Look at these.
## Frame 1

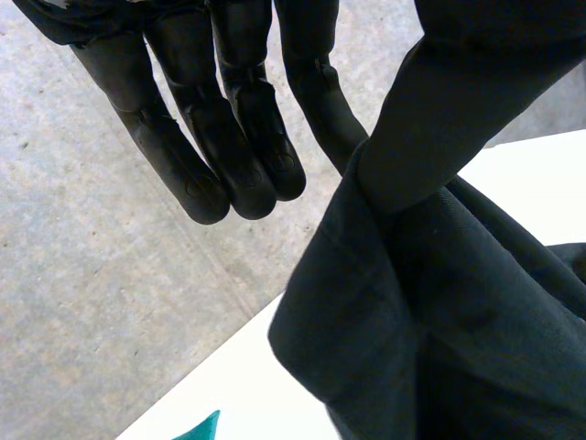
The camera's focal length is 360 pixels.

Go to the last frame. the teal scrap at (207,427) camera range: 20.5 inches
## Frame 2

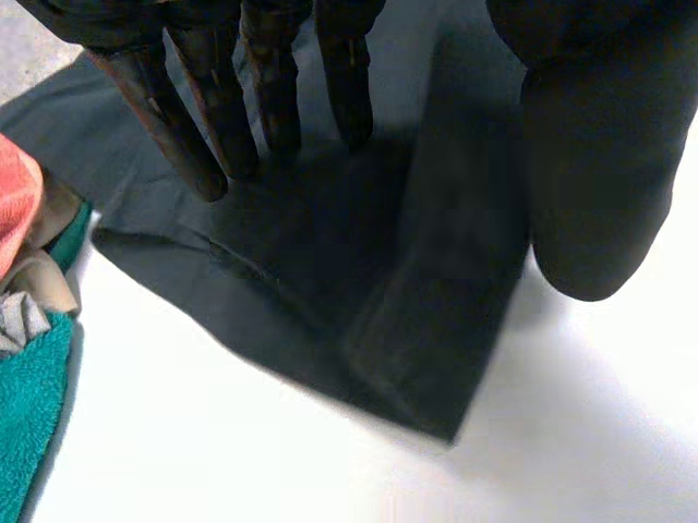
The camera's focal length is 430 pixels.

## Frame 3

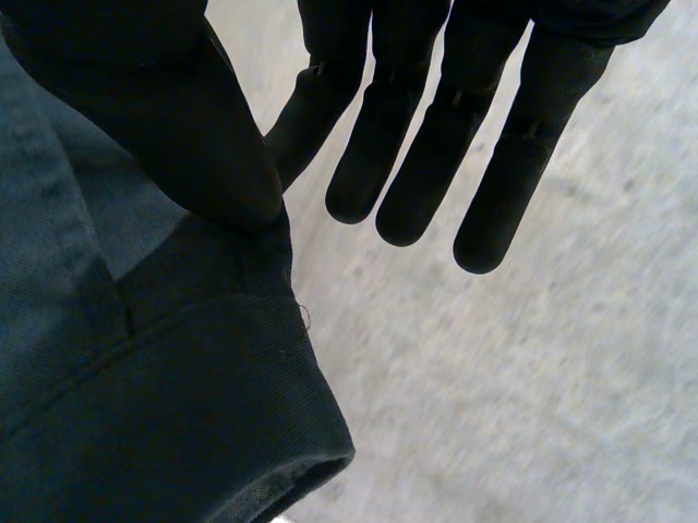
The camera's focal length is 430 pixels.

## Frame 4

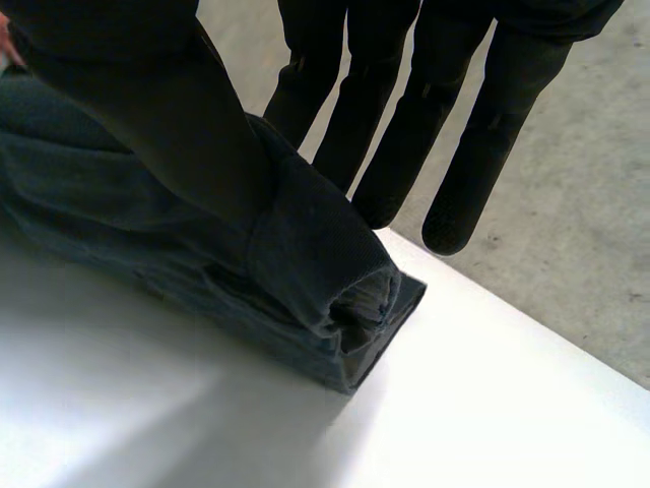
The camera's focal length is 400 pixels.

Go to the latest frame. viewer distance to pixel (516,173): 24.6 inches
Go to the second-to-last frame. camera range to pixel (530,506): 20.5 inches
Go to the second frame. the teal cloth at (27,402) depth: 8.3 inches
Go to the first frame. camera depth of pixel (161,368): 27.0 inches
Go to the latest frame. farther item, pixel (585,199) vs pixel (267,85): Pixel (267,85)
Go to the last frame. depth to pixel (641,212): 22.1 inches
